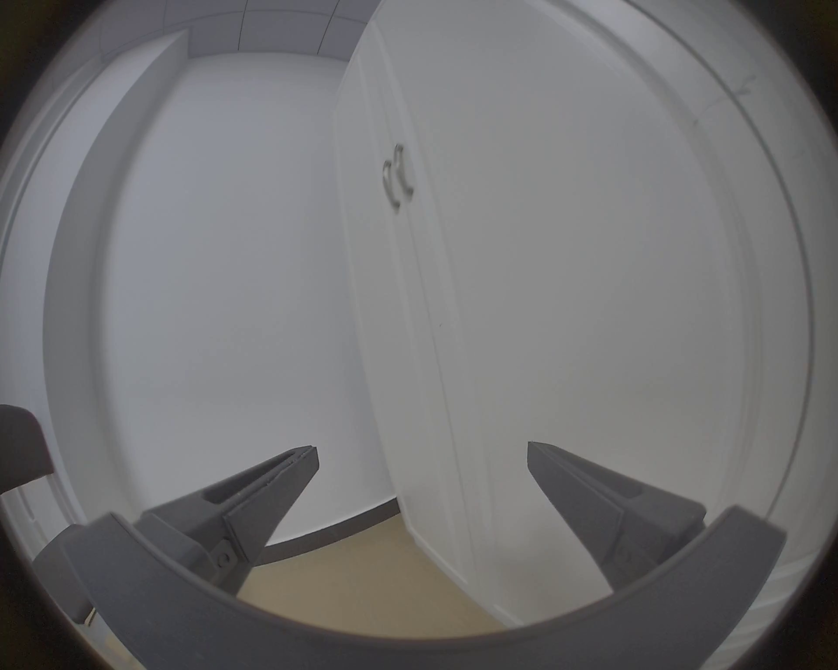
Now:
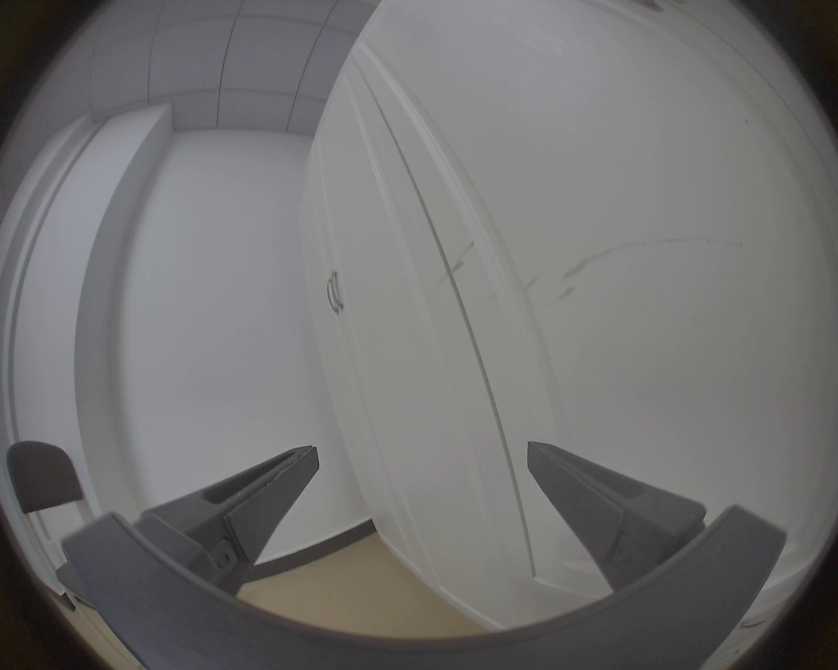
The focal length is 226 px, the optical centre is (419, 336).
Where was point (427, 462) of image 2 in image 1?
[599, 465]
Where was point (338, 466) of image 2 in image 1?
[360, 436]
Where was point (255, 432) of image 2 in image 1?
[259, 389]
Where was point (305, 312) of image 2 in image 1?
[331, 244]
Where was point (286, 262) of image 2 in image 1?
[310, 184]
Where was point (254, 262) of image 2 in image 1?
[271, 181]
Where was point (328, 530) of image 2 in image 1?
[342, 510]
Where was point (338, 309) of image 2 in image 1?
[399, 204]
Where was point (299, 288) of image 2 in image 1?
[324, 215]
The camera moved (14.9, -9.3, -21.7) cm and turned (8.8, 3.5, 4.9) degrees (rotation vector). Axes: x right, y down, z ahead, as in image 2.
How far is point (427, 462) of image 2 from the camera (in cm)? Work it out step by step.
In image 1: (599, 465)
Lens distortion: too large to triangulate
Depth: about 36.1 cm
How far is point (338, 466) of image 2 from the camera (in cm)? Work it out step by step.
In image 1: (360, 436)
Lens distortion: too large to triangulate
Depth: about 97.7 cm
